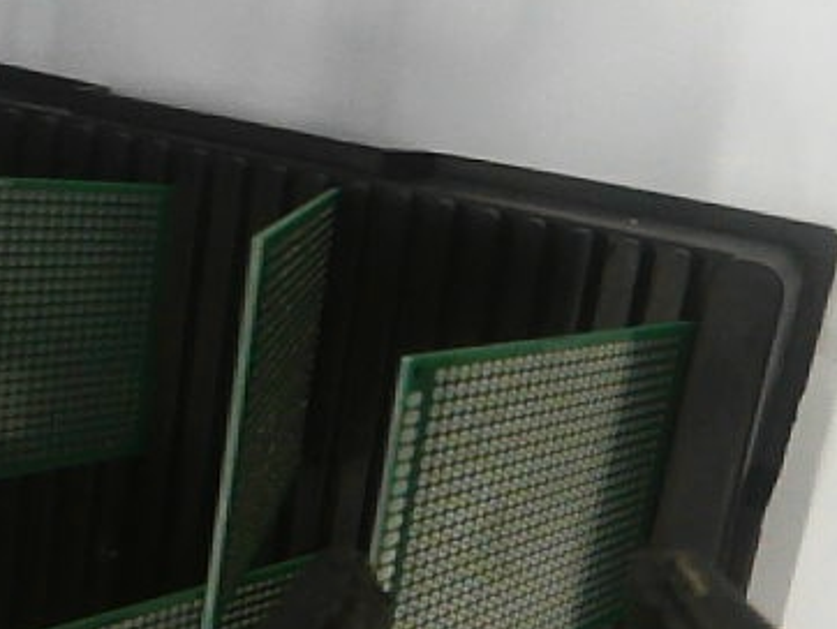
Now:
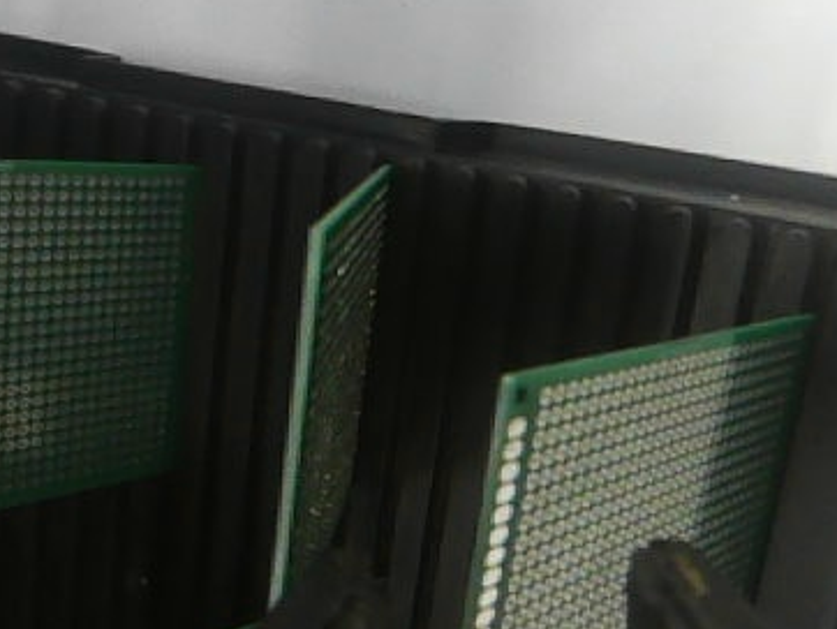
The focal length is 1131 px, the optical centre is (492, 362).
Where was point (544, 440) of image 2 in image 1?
[440, 411]
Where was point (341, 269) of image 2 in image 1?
[282, 272]
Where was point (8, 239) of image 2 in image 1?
[4, 245]
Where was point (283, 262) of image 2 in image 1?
[244, 271]
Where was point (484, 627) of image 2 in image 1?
[386, 563]
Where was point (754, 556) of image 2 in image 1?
[643, 530]
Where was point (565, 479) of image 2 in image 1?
[460, 446]
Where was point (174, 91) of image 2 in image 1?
[154, 120]
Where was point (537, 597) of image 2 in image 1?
[434, 543]
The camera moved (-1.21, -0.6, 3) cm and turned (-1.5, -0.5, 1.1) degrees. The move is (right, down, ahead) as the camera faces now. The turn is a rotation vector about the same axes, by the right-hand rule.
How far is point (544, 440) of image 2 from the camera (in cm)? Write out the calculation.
Same point in image 1: (440, 411)
Lens distortion: small
With the camera's turn undone = (440, 411) rotated by (1.5, 0.5, -1.1) degrees = (451, 382)
Parallax in x = 451 - 544 = -93 px
Pixels from centre = 451 - 492 = -41 px
Depth = (focal length * move right - pixels from centre * move ahead) / parallax = (1131 * (-1.21) - (-41) * 3) / (-93) = (-1368.51 - (-123)) / (-93) = -1245.51 / (-93) = 13.4 cm
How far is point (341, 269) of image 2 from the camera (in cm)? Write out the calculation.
Same point in image 1: (282, 272)
Lens distortion: small
With the camera's turn undone = (282, 272) rotated by (1.5, 0.5, -1.1) degrees = (290, 246)
Parallax in x = 290 - 341 = -51 px
Pixels from centre = 290 - 492 = -202 px
Depth = (focal length * move right - pixels from centre * move ahead) / parallax = (1131 * (-1.21) - (-202) * 3) / (-51) = (-1368.51 - (-606)) / (-51) = -762.51 / (-51) = 15.0 cm
